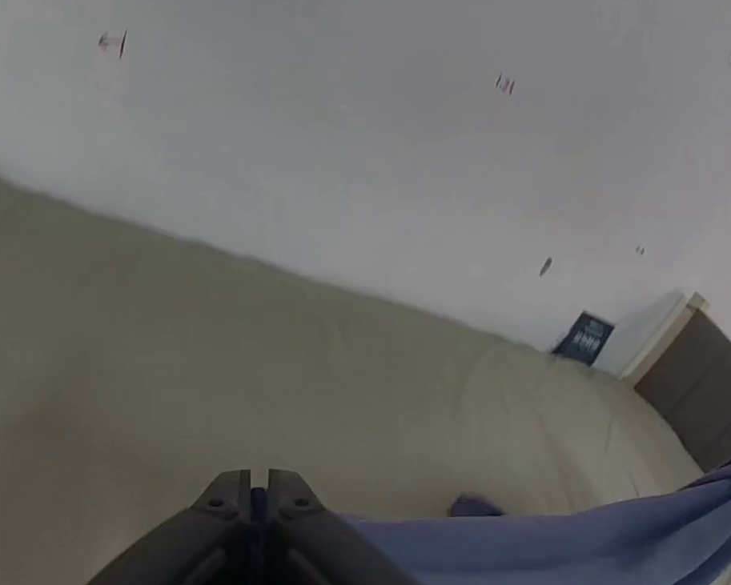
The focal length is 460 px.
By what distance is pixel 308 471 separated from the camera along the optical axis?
444mm

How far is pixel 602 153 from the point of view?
0.886 meters

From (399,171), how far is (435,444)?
470 millimetres

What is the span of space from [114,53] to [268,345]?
516mm

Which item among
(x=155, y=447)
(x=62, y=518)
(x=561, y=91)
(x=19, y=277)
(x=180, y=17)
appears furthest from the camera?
(x=561, y=91)

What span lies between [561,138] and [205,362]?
784 millimetres

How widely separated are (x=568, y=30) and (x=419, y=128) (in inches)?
14.27

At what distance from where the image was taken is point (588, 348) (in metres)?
1.225

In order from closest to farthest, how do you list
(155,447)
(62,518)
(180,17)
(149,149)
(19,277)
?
(62,518)
(155,447)
(19,277)
(180,17)
(149,149)

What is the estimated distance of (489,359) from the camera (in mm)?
888

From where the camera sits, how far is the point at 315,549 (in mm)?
77

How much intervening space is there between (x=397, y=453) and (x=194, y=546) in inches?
19.39

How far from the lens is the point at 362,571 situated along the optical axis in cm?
7.1

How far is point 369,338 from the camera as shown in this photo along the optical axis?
2.386 ft

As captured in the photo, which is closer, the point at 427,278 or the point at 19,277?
the point at 19,277

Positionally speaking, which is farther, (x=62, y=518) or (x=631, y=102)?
(x=631, y=102)

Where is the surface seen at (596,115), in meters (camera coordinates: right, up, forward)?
(0.491, 0.353, 0.834)

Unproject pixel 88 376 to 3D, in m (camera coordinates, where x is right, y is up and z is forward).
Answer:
(-0.270, -0.086, 0.385)

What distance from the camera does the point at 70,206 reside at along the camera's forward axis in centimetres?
60.8

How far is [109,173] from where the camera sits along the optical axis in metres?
0.666

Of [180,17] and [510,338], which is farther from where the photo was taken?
[510,338]

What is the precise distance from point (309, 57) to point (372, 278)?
43.8 cm

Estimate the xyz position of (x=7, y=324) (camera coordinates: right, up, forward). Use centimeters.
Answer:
(-36.6, -3.5, 36.7)
